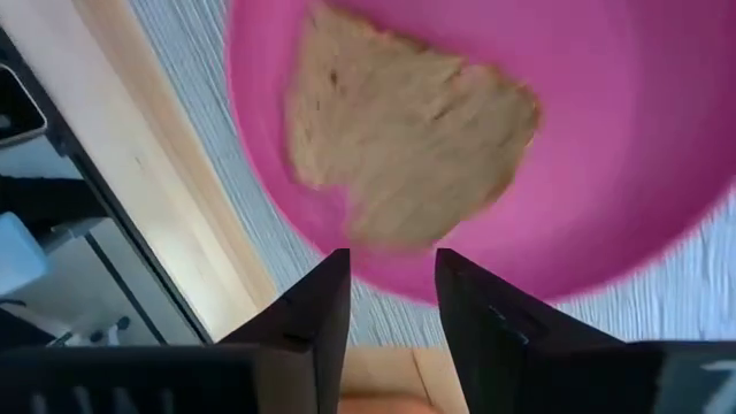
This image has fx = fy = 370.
Between the point at (202, 258) and the round pink plate @ (644, 207), the one closer to the camera is the round pink plate @ (644, 207).
Of the point at (354, 305) and the brown toast slice @ (401, 137), the camera is closer to the brown toast slice @ (401, 137).
The z-distance from the camera to the point at (223, 291) is 299 millimetres.
Seen from the camera, the point at (294, 194) lies further off than the point at (242, 35) by about 41 millimetres.
The distance from the camera to the point at (200, 144) exceeds that to the point at (674, 158) by 90 millimetres.
distance from the round pink plate @ (644, 207) to the brown toast slice @ (401, 137) is roughly 104 millimetres
The vector from the point at (674, 158) to the point at (354, 305) has a length of 191 millimetres.
The distance of the point at (200, 144) from the point at (223, 291) is about 127 millimetres.
